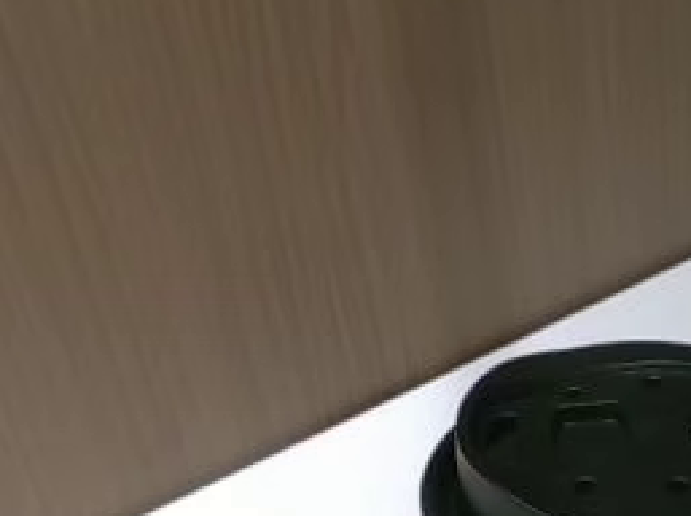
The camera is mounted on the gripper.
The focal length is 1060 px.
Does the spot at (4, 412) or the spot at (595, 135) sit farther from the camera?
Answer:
The spot at (595, 135) is more distant.
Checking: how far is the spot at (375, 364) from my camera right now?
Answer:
It's about 17.5 inches away.
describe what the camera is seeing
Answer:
A dark open container with holes in its base sits on a white surface, next to a brown wood-grain panel.
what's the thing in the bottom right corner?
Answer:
a dark, open plastic container with small holes in its base
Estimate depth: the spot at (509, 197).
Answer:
Somewhere near 17.9 inches.
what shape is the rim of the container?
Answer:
rounded, roughly oval
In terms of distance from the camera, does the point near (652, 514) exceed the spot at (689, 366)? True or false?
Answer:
false
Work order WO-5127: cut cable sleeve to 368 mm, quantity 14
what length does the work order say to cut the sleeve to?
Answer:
The sleeve should be cut to 368 mm.
